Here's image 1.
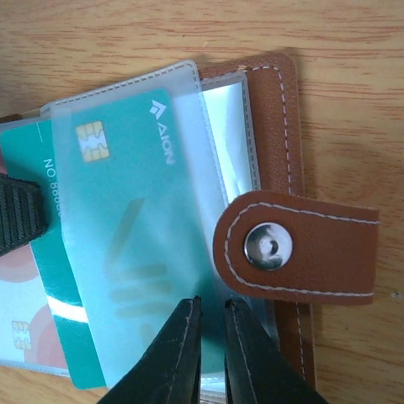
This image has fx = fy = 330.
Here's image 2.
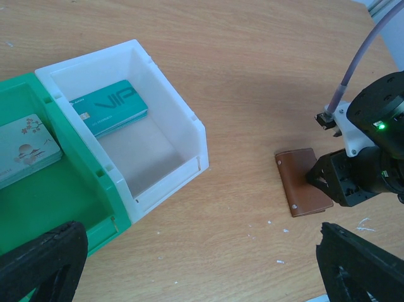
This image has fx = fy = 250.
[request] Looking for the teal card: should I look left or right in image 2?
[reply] left
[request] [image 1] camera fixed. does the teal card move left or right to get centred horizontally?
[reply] right
